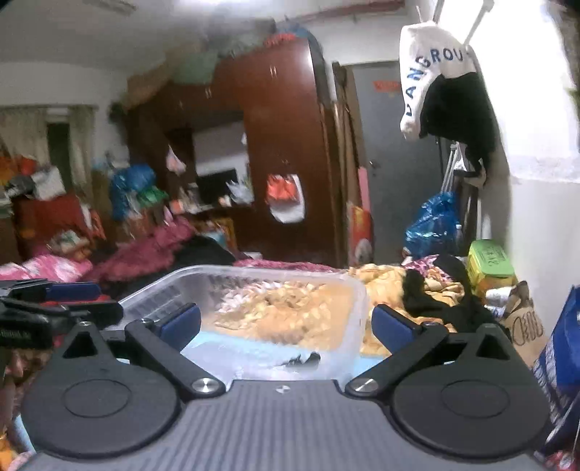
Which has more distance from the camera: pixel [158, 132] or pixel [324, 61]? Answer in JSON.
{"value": "pixel [158, 132]"}
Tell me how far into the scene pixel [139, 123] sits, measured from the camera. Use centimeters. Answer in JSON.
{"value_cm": 285}
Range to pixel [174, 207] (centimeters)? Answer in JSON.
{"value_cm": 290}
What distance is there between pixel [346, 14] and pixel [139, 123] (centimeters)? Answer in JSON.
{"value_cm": 282}
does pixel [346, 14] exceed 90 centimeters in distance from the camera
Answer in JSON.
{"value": true}
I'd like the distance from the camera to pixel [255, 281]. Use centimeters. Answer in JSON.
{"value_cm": 36}
